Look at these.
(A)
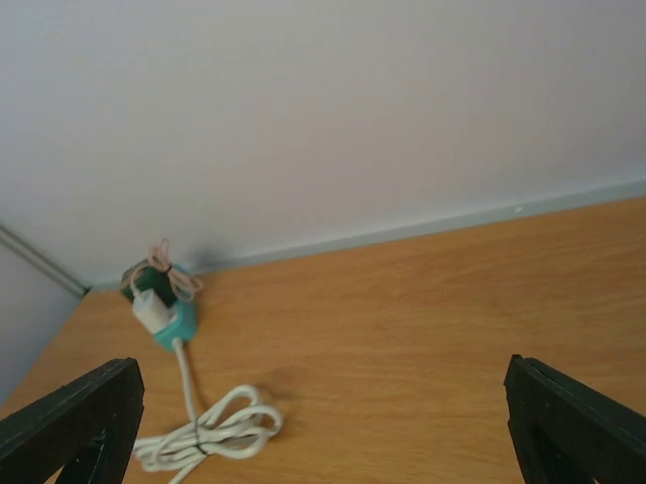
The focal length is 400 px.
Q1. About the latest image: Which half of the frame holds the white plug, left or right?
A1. Left.

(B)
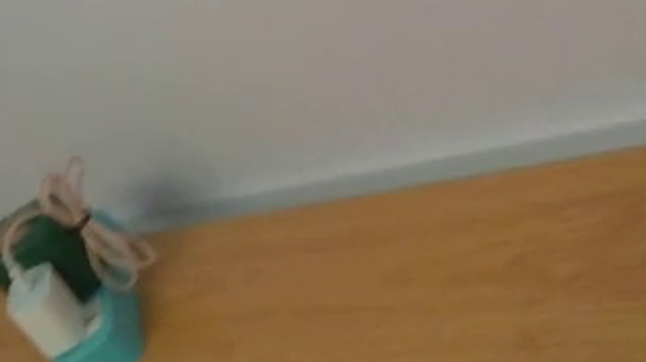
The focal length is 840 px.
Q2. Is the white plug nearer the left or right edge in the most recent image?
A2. Left.

